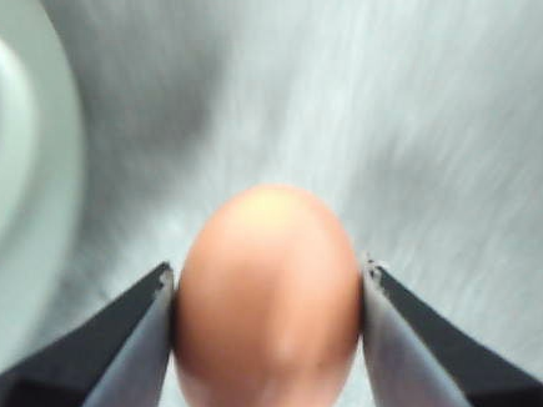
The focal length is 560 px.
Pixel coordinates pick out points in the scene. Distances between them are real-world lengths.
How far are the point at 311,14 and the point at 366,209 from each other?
91 millimetres

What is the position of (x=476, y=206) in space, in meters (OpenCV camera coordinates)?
(0.083, 0.001, 0.229)

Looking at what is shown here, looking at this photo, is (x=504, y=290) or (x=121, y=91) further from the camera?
(x=121, y=91)

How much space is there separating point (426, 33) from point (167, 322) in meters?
0.183

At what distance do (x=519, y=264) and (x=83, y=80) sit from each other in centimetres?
20.3

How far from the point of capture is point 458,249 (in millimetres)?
228

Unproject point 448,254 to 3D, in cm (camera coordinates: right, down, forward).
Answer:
(7.1, 2.0, 22.8)

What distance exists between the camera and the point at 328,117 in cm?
24.1

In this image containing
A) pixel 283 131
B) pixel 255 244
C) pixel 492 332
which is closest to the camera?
pixel 255 244

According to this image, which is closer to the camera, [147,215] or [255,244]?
[255,244]

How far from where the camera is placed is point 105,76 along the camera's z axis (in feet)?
0.835

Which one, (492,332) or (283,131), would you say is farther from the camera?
(283,131)

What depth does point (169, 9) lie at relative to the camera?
0.256 m

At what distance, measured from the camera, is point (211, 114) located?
0.247m

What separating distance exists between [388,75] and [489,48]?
0.145 feet

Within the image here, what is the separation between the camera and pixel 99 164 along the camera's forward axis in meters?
0.248

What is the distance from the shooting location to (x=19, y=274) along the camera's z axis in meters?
0.188

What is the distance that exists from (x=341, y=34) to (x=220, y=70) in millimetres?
56

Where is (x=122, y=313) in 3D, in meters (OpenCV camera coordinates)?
(-0.026, 0.020, 0.102)

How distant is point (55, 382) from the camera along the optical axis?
0.080 metres

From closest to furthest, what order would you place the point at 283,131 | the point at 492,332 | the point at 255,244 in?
the point at 255,244 → the point at 492,332 → the point at 283,131

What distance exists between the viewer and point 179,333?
0.120 metres
